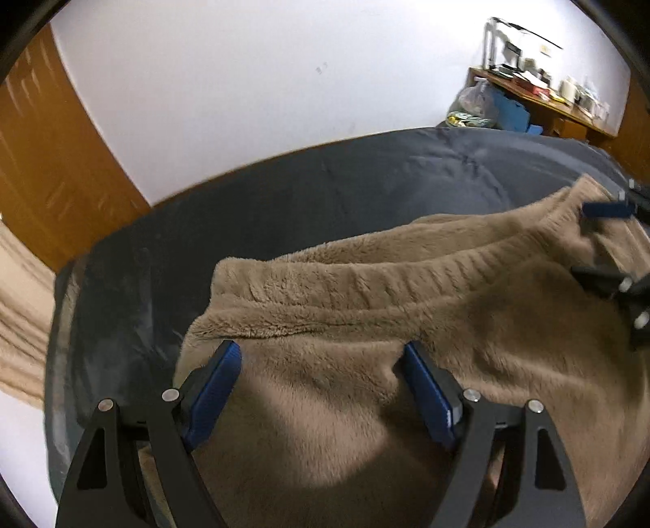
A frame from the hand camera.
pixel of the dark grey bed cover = (284,195)
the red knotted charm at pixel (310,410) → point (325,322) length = No red knotted charm visible
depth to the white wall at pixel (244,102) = 970 millimetres
